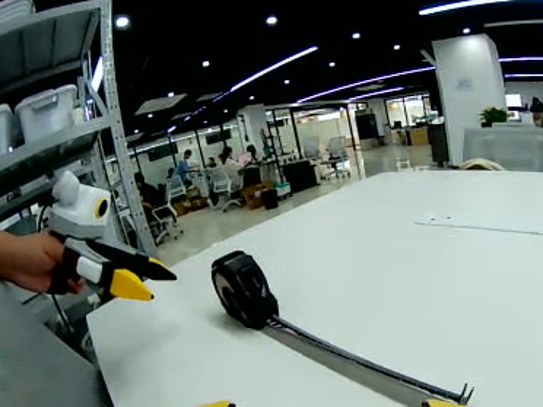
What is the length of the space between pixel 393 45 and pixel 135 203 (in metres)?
5.497

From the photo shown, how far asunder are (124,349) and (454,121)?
546.4 cm

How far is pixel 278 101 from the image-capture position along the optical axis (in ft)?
19.383

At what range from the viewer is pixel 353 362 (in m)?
0.230

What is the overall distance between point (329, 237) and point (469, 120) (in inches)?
198.65

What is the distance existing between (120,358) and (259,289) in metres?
0.230

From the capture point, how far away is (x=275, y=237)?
702 mm

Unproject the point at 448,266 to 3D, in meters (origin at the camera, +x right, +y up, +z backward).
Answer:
(0.236, -0.078, -0.358)

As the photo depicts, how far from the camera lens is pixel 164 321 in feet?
1.417

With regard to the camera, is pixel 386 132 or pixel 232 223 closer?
pixel 232 223

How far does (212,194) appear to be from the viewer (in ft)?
18.033

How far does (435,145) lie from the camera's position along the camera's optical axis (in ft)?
15.797

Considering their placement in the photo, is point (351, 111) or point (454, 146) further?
point (351, 111)

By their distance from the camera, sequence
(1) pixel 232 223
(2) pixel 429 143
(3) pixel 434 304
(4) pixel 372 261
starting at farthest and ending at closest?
(2) pixel 429 143, (1) pixel 232 223, (4) pixel 372 261, (3) pixel 434 304

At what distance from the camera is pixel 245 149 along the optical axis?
18.759ft

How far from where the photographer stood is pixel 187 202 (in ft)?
18.358

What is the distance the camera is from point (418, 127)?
5.094m

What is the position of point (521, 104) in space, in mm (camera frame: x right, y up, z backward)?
(4913, 2382, -4619)

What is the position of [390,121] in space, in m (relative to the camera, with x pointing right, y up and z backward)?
(2.117, 1.587, -5.314)

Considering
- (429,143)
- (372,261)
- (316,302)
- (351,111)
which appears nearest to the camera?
(316,302)

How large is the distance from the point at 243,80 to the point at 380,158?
289.5 cm

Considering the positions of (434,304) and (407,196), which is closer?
(434,304)

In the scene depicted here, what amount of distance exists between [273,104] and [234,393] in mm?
6048
